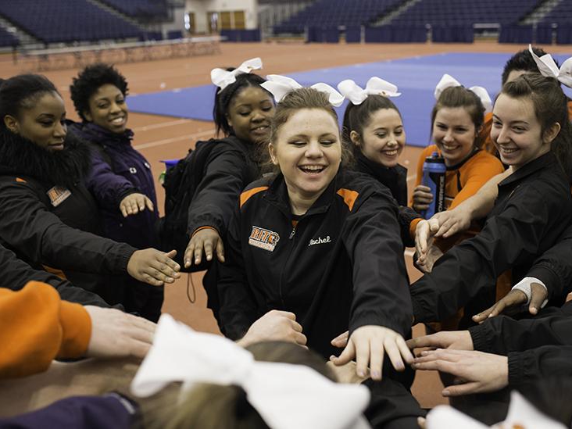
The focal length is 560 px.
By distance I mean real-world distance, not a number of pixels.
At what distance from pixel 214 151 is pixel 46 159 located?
0.88 metres

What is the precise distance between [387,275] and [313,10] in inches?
1364

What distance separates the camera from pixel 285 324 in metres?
1.70

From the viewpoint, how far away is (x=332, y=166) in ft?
7.30

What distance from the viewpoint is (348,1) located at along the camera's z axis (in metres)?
33.4

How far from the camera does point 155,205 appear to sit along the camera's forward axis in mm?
4154

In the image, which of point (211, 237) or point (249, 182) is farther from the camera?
point (249, 182)

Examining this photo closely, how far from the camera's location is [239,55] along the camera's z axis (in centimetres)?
2465

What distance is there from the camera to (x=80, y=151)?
10.3 ft

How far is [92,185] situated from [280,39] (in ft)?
103

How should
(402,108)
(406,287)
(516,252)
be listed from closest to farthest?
(406,287), (516,252), (402,108)

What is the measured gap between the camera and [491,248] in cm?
216

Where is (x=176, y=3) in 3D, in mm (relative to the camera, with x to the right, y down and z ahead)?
(-7398, -14235, 38229)

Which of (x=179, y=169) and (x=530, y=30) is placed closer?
(x=179, y=169)

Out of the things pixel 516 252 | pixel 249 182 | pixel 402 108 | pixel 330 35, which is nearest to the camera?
pixel 516 252

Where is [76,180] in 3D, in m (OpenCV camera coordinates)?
(-1.13, -0.18, 3.06)

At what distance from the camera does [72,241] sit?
2.57 metres

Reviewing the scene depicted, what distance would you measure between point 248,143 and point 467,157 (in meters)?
1.29

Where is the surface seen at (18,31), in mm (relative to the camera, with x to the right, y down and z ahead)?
(-13522, -9245, 28849)

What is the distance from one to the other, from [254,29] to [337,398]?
1404 inches

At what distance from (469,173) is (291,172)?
142 cm

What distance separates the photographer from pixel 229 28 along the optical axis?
38.4 metres

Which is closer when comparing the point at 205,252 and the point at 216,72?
the point at 205,252
